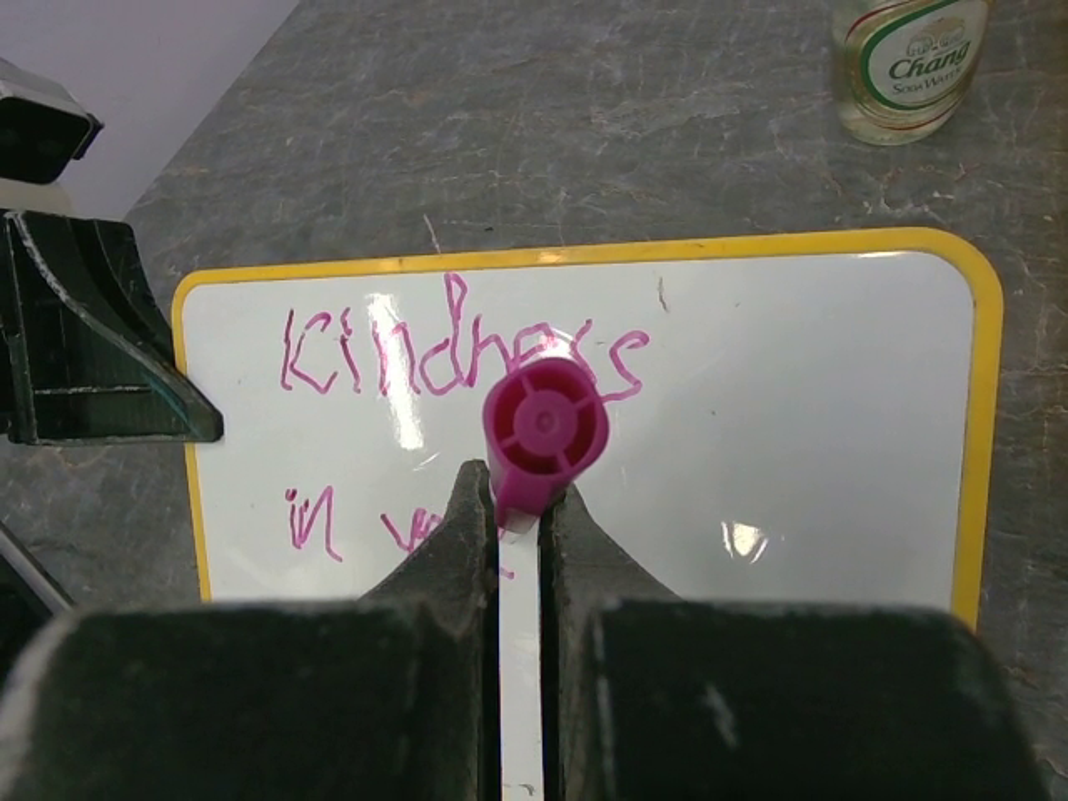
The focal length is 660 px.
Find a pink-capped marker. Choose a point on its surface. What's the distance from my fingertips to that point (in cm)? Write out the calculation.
Where the fingertips would meet: at (521, 482), depth: about 14.9 cm
Pink-capped marker: at (544, 434), depth: about 7.4 cm
Forward = object depth - fingertip depth = 7.4 - 14.9 = -7.5 cm
Right of the fingertips: about 0.4 cm
Down from the fingertips: about -1.5 cm
Distance = sqrt(forward^2 + right^2 + down^2) = sqrt((-7.5)^2 + 0.4^2 + (-1.5)^2) = 7.7 cm
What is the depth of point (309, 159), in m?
0.542
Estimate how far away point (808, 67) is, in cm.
39.0
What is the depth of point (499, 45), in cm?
51.4
